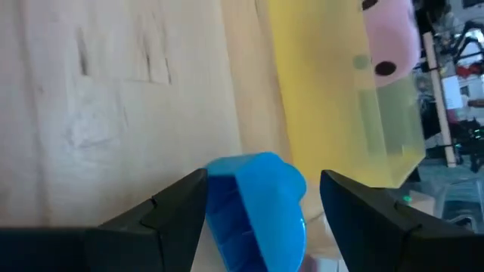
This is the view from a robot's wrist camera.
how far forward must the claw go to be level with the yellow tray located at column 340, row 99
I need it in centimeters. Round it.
Roughly 6 cm
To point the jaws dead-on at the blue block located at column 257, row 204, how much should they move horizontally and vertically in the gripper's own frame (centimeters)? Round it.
Left 0 cm / down 1 cm
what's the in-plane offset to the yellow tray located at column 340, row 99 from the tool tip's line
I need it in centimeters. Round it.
Right 5 cm / up 2 cm
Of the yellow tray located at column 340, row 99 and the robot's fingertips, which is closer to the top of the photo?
The yellow tray located at column 340, row 99
